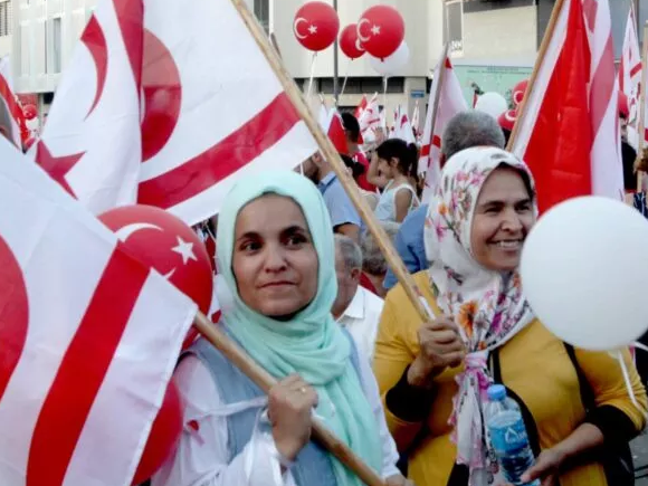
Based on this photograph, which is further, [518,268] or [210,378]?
[518,268]

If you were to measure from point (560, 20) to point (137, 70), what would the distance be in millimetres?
1581

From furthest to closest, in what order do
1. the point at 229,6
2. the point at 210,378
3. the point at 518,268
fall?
the point at 229,6 > the point at 518,268 > the point at 210,378

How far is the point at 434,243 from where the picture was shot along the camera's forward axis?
3.94 metres

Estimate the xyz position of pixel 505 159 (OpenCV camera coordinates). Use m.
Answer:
(0.50, -0.23, 3.82)

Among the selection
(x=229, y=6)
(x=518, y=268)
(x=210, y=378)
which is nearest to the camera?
(x=210, y=378)

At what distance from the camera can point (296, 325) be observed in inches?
124

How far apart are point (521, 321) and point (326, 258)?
0.76m

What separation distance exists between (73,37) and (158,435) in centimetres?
5495

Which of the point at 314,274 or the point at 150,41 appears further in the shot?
the point at 150,41

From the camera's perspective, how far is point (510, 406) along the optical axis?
3.54 m

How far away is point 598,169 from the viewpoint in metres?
5.10

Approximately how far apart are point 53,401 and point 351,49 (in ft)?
50.2

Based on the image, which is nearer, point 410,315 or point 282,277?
point 282,277

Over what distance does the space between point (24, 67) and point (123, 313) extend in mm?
61040

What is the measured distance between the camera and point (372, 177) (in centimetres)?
1248

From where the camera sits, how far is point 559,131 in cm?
502

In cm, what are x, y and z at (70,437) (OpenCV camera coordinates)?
(-49, 38, 277)

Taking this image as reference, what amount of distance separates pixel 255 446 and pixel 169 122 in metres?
1.81

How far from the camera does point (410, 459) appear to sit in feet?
12.8

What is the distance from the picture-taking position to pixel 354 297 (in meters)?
5.46

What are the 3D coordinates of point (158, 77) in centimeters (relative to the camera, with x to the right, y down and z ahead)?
(-54, -54, 465)

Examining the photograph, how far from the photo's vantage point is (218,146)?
4453mm
